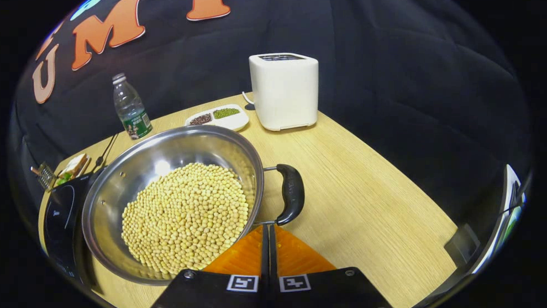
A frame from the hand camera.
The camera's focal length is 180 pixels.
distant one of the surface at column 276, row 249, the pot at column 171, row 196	the pot at column 171, row 196
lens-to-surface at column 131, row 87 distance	24.7 centimetres
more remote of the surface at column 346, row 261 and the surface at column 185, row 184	the surface at column 185, row 184
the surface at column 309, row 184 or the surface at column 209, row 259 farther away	the surface at column 309, row 184
